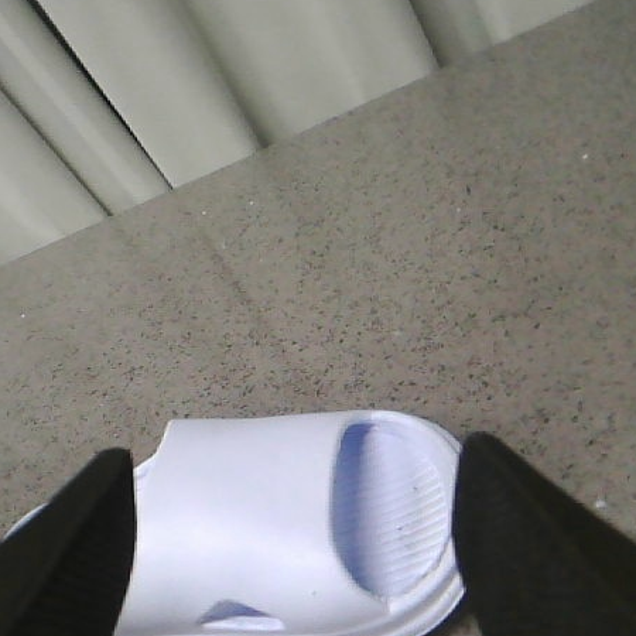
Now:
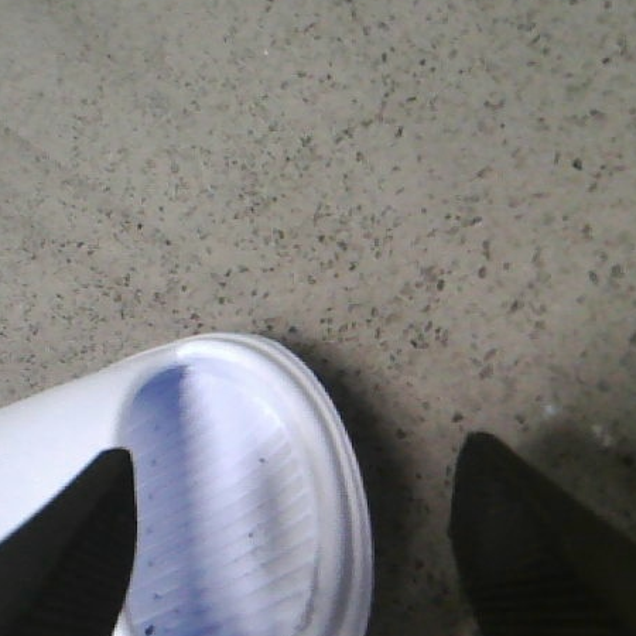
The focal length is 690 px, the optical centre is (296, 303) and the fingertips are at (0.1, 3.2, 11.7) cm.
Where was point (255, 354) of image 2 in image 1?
[425, 426]
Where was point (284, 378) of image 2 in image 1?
[443, 441]
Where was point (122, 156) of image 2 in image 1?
[336, 294]
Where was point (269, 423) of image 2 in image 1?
[424, 466]
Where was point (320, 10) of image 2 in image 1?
[497, 239]
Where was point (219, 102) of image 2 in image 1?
[414, 278]
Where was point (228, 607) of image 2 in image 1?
[380, 563]
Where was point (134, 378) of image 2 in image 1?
[344, 421]
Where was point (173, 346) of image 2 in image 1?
[367, 411]
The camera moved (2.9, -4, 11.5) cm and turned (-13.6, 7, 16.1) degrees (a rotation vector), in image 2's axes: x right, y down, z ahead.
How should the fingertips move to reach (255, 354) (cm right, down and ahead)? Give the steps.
Same point in image 1: (425, 426)
Lens distortion: small
With the camera's turn undone = (425, 426) rotated by (13.6, -7, -16.1) degrees = (345, 234)
Parallax in y = 234 − 354 = -120 px
Pixels from centre = 234 − 303 = -69 px
Depth = (focal length × move down − pixels from centre × move ahead) ÷ parallax = (690 × (-4) − (-69) × 11.5) ÷ (-120) = (-2760 − (-793.5)) ÷ (-120) = -1966.5 ÷ (-120) = 16.4 cm
Right of the camera = (x − centre x) × depth ÷ focal length = (255 − 296) × 16.4 ÷ 690 = -1.0 cm
Down from the camera = (y − centre y) × depth ÷ focal length = (354 − 303) × 16.4 ÷ 690 = 1.2 cm
Offset = (right, down, depth) − fingertips = (-1.0, 1.2, 16.4) − (0.1, 3.2, 11.7) = (-1.1, -2.0, 4.7) cm
Between the fingers? no
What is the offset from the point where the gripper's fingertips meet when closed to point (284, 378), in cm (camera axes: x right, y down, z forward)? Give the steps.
Same point in image 1: (443, 441)
Lens distortion: small
With the camera's turn undone = (443, 441) rotated by (13.6, -7, -16.1) degrees = (365, 243)
Parallax in y = 243 − 378 = -135 px
Pixels from centre = 243 − 303 = -60 px
Depth = (focal length × move down − pixels from centre × move ahead) ÷ parallax = (690 × (-4) − (-60) × 11.5) ÷ (-135) = (-2760 − (-690)) ÷ (-135) = -2070 ÷ (-135) = 15.3 cm
Right of the camera = (x − centre x) × depth ÷ focal length = (284 − 296) × 15.3 ÷ 690 = -0.3 cm
Down from the camera = (y − centre y) × depth ÷ focal length = (378 − 303) × 15.3 ÷ 690 = 1.7 cm
Offset = (right, down, depth) − fingertips = (-0.3, 1.7, 15.3) − (0.1, 3.2, 11.7) = (-0.4, -1.5, 3.6) cm
Between the fingers? no
